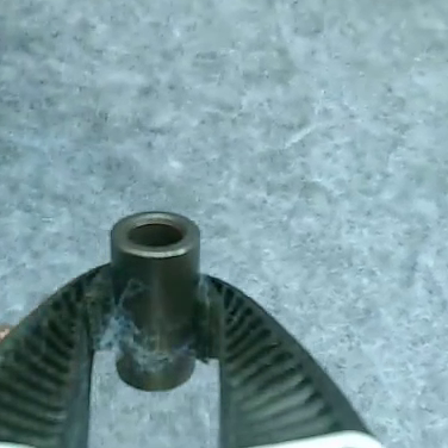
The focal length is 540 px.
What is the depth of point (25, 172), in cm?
17.4
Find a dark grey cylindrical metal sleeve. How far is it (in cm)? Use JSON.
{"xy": [167, 352], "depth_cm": 11.1}
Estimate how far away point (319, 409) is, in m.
0.084
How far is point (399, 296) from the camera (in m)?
0.169
